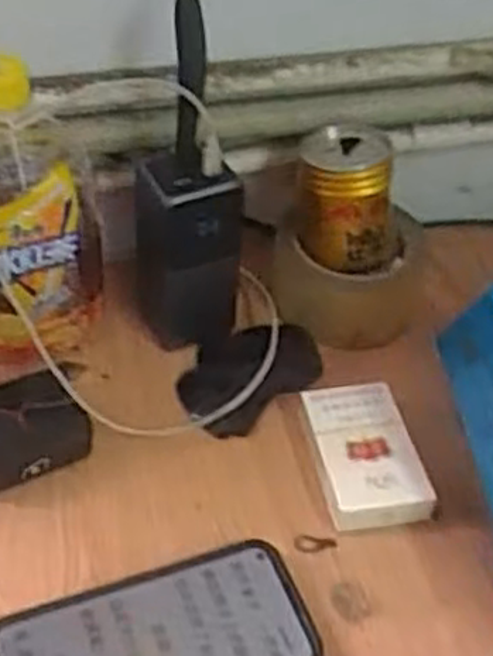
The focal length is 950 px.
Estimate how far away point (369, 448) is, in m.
0.55
